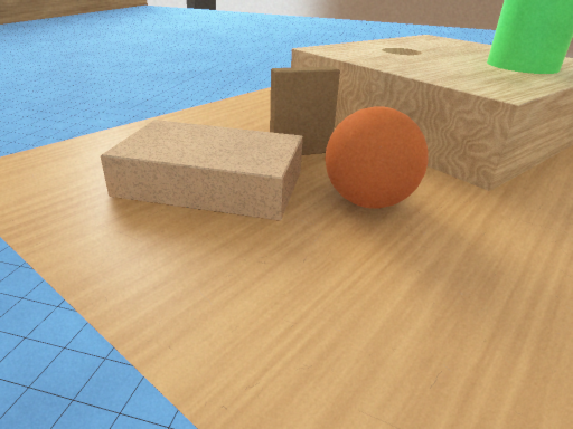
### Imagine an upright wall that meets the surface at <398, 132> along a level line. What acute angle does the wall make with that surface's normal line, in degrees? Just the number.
38

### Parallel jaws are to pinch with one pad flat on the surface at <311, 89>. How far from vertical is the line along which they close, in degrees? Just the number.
90

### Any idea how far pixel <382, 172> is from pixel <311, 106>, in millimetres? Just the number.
101

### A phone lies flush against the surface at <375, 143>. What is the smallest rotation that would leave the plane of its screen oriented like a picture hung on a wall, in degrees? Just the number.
38

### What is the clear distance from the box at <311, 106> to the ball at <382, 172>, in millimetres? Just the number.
47

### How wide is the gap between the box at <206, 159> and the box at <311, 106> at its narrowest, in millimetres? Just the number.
19

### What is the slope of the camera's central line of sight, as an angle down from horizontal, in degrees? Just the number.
31

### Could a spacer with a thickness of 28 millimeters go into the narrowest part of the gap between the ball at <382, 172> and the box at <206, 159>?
nope

